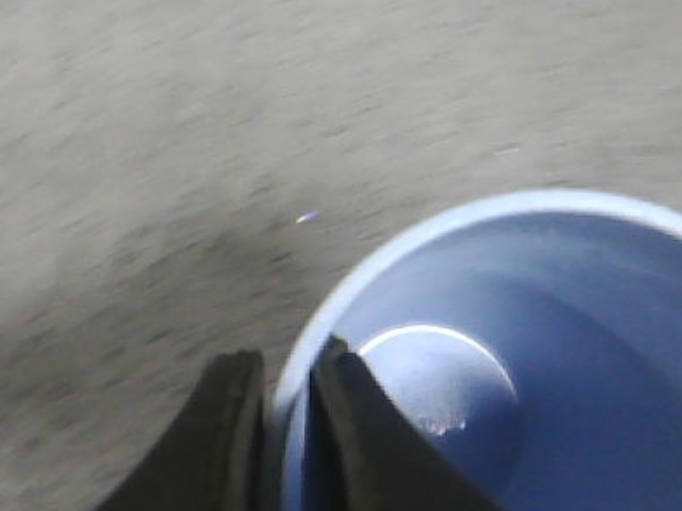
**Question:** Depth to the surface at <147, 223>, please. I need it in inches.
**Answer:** about 10.3 in

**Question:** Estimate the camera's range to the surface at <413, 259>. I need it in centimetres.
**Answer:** about 14.3 cm

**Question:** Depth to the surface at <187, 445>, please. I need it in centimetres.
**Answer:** about 9.2 cm

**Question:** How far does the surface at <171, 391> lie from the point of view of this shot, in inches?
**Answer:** about 10.0 in

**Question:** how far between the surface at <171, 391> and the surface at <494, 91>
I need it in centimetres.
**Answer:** about 15.7 cm

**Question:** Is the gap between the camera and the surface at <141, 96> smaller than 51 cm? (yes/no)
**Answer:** yes

